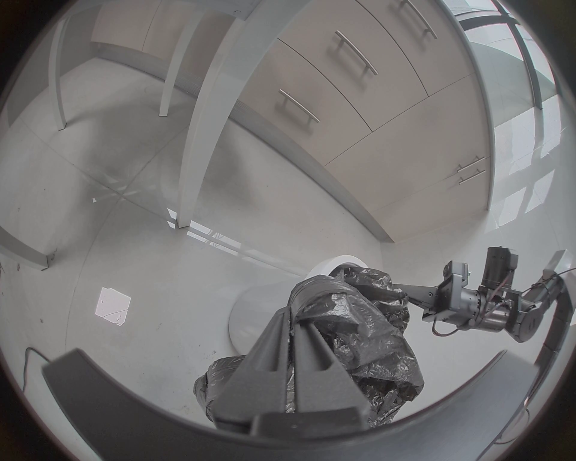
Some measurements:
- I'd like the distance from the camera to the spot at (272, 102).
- roughly 397 mm
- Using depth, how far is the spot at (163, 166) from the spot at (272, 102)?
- roughly 367 mm
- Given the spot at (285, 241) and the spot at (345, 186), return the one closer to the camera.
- the spot at (285, 241)
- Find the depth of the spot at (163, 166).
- roughly 303 mm
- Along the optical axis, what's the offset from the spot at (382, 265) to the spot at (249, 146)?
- roughly -441 mm
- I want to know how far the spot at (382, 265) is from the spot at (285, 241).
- roughly 842 mm
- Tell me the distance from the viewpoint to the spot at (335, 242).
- roughly 658 mm
